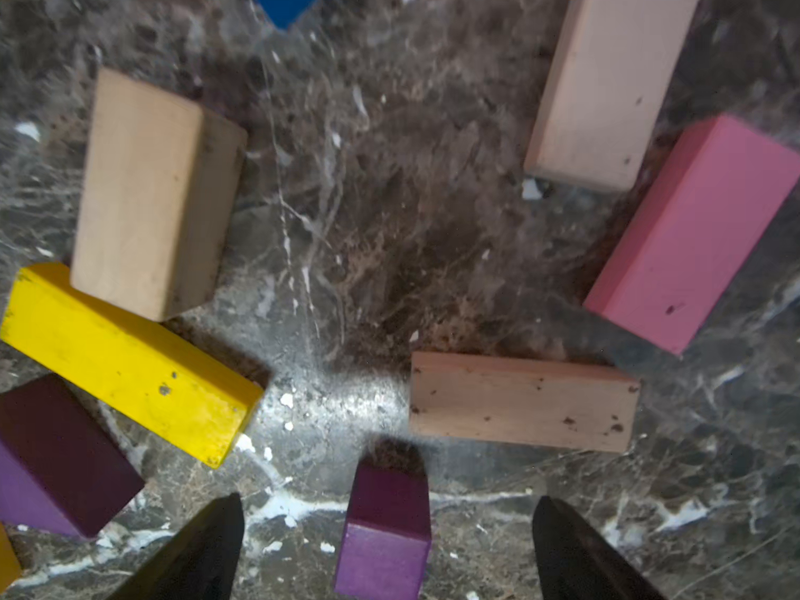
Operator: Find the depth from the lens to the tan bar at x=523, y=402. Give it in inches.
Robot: About 4.8 inches
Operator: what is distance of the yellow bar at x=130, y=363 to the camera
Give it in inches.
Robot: About 5.0 inches
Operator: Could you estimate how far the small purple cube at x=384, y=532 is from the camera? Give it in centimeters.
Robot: About 11.7 centimeters
